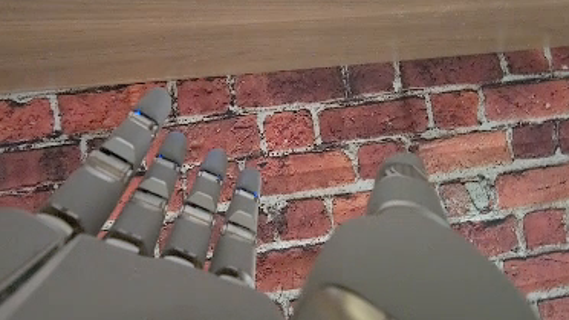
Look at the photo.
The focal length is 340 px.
Query: Compare the depth of point (442, 146) and point (196, 84). Which is farther?
Result: point (442, 146)
Query: Would point (65, 95) be farther from the viewpoint than point (358, 146)?
Result: No
Query: Estimate how far from the lens point (335, 88) is. (Unit: cm) Just the number.
Result: 59.9
Query: Point (335, 88) to point (65, 95), how far, in cm? Just the number.
Result: 43.6
Query: Could you check if point (404, 127) is closer to the camera than 90 cm?
Result: Yes
Query: How long would a straight line from point (404, 127) to point (196, 84) be, in cm? Just the number.
Result: 35.2
